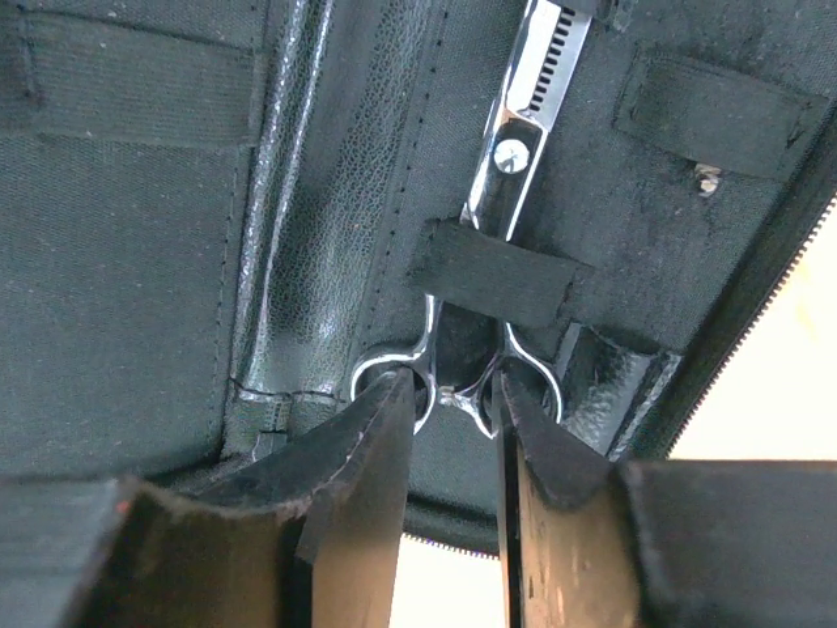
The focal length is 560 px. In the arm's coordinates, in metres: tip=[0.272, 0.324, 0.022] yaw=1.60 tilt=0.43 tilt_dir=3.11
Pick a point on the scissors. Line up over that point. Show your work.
Scissors: at (553, 29)
Where the gripper would land: (450, 378)
Error right in the picture ≈ 0.022 m
Error up in the picture ≈ 0.083 m
Picture right, in the arm's axes = (cos(yaw), sin(yaw)) = (cos(1.60), sin(1.60)) = (-0.029, 1.000)
Picture up, in the arm's axes = (-sin(yaw), cos(yaw)) = (-1.000, -0.029)
Move = error right × picture right + error up × picture up = 0.022 × (-0.029, 1.000) + 0.083 × (-1.000, -0.029) = (-0.084, 0.020) m
Goal = tip + move = (0.272, 0.324) + (-0.084, 0.020) = (0.188, 0.344) m
Length of the move = √((-0.084)² + 0.020²) = 0.086 m
Lined up already (within 0.02 m)? 0.086 ≥ 0.02, so no
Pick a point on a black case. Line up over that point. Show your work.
Black case: at (199, 162)
Where the gripper would land: (450, 378)
Error right in the picture ≈ -0.048 m
Error up in the picture ≈ 0.060 m
Picture right, in the arm's axes = (cos(yaw), sin(yaw)) = (cos(1.60), sin(1.60)) = (-0.029, 1.000)
Picture up, in the arm's axes = (-sin(yaw), cos(yaw)) = (-1.000, -0.029)
Move = error right × picture right + error up × picture up = -0.048 × (-0.029, 1.000) + 0.060 × (-1.000, -0.029) = (-0.059, -0.050) m
Goal = tip + move = (0.272, 0.324) + (-0.059, -0.050) = (0.213, 0.274) m
Length of the move = √((-0.059)² + (-0.050)²) = 0.077 m
Lined up already (within 0.02 m)? 0.077 ≥ 0.02, so no
